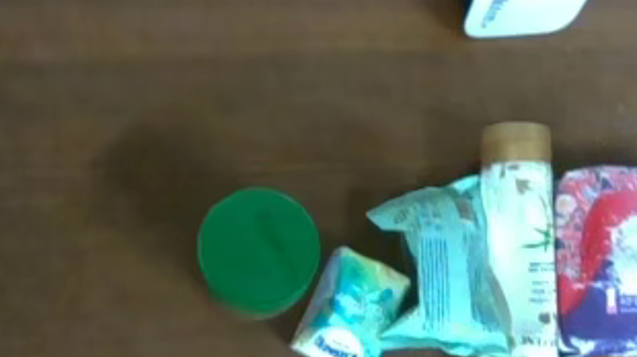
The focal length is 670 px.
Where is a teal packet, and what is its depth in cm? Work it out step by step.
Position in the image: (455, 323)
Edge pixels: (431, 189), (447, 352)
Apparent size = sqrt((447 - 431)^2 + (352 - 189)^2) = 164 px
Physical size ≈ 10.8 cm
Distance = focal length * physical size / apparent size = 670 * 10.8 / 164 = 44.1 cm
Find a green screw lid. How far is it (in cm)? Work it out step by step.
Position in the image: (257, 241)
Edge pixels: (204, 218), (312, 282)
Apparent size = sqrt((312 - 204)^2 + (282 - 218)^2) = 126 px
Physical size ≈ 6.7 cm
Distance = focal length * physical size / apparent size = 670 * 6.7 / 126 = 35.6 cm
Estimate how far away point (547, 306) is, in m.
0.429
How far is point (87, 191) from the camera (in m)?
0.429
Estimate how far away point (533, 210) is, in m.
0.434
